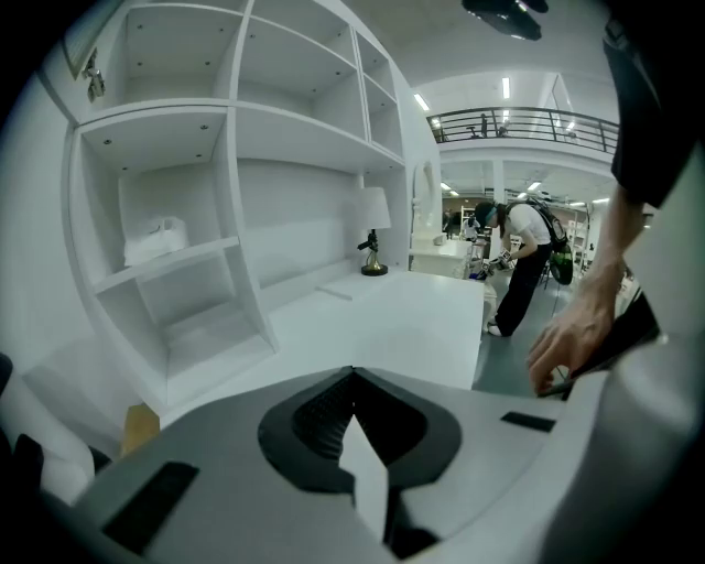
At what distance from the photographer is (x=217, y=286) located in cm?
44.5

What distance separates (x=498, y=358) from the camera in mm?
1076

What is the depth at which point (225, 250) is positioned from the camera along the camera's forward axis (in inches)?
16.50

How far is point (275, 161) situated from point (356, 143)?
11.82 inches

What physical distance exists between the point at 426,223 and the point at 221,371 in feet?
6.33

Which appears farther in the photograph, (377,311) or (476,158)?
(476,158)

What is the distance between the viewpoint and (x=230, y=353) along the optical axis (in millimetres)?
339

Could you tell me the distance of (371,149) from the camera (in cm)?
50.3

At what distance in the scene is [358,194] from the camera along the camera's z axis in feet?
2.37

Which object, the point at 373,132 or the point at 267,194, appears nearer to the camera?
the point at 267,194

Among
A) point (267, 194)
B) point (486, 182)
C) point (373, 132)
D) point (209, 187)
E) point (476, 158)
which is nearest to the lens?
point (209, 187)

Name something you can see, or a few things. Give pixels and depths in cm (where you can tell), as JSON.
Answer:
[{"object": "white counter", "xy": [362, 321], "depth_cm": 47.2}, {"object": "small table lamp", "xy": [372, 219], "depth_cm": 71.7}, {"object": "soft white pack", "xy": [153, 238]}]

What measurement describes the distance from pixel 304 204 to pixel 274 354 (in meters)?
0.57

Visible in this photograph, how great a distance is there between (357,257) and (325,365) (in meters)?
0.67

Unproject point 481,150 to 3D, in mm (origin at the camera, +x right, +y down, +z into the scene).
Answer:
(3411, -3463, 3027)

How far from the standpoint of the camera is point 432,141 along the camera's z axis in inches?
69.92

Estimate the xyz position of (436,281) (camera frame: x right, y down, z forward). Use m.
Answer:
(0.382, 0.001, 0.708)

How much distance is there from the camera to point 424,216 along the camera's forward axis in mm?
1583
